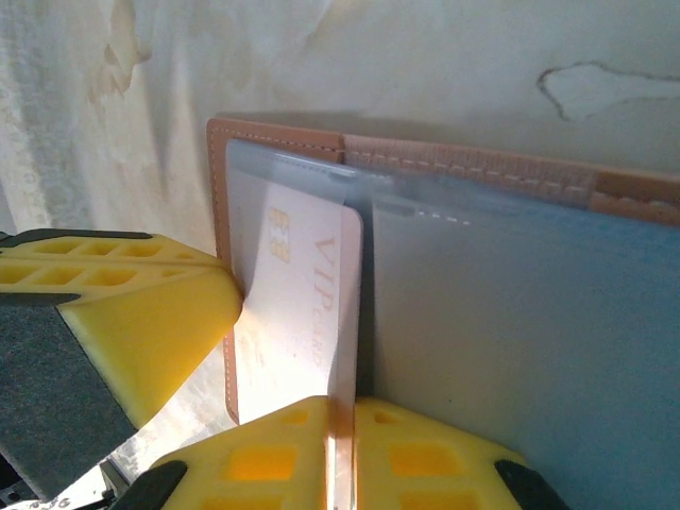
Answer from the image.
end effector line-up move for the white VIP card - left by 10 mm, up by 36 mm
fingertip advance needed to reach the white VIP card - 15 mm
